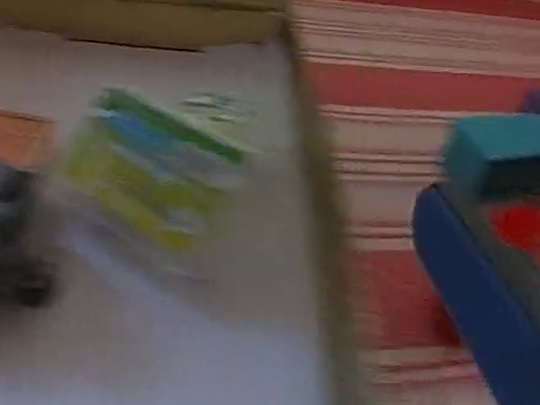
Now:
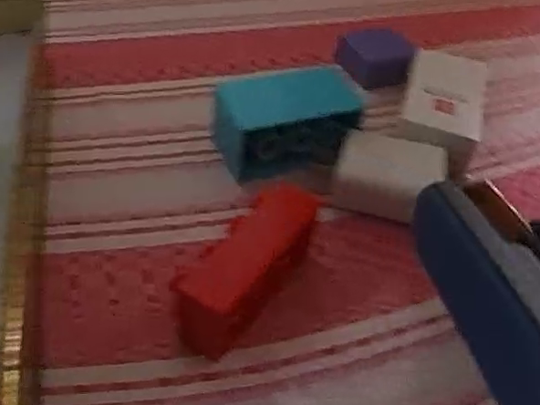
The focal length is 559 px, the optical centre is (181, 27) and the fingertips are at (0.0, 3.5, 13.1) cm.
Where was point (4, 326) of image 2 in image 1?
[342, 310]
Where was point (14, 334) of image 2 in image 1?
[359, 318]
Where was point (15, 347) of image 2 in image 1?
[365, 330]
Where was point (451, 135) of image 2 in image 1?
out of view
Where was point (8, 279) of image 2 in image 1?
[334, 271]
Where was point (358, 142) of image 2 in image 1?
out of view
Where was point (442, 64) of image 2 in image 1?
out of view
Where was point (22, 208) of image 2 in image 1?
[335, 208]
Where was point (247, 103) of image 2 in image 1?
[485, 137]
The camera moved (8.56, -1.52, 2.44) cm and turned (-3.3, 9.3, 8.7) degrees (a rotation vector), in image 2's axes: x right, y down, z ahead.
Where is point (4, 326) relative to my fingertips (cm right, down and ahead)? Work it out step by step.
Same point in image 1: (342, 310)
Lens distortion: too large to triangulate
Estimated depth ≈ 12.8 cm
Right of the camera ≈ -4.7 cm
Down from the camera ≈ 7.9 cm
From the fingertips = (right, down, depth) - fingertips = (-4.7, 7.9, 12.8) - (0.0, 3.5, 13.1) = (-4.7, 4.4, -0.3) cm
Between the fingers? no
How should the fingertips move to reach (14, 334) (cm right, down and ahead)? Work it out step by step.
Same point in image 1: (359, 318)
Lens distortion: too large to triangulate
Estimated depth ≈ 12.9 cm
Right of the camera ≈ -4.5 cm
Down from the camera ≈ 8.2 cm
From the fingertips = (right, down, depth) - fingertips = (-4.5, 8.2, 12.9) - (0.0, 3.5, 13.1) = (-4.5, 4.7, -0.2) cm
Between the fingers? no
